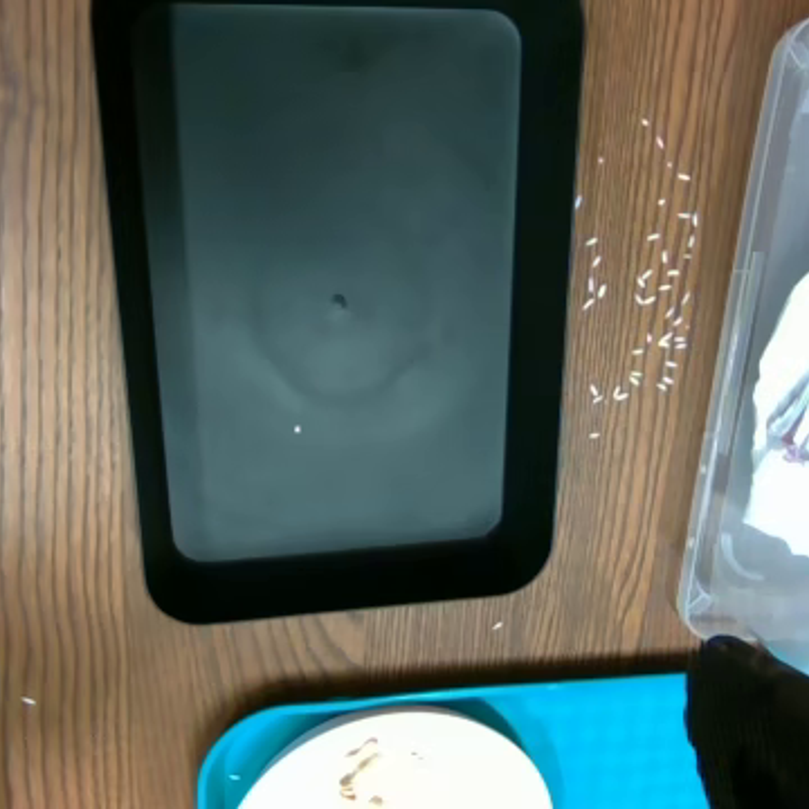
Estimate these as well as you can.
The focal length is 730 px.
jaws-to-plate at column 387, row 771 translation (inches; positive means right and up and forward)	1, -11, 8
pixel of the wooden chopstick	Not in the image
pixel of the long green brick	Not found
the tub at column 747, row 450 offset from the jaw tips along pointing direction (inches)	10
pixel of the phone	Phone not visible
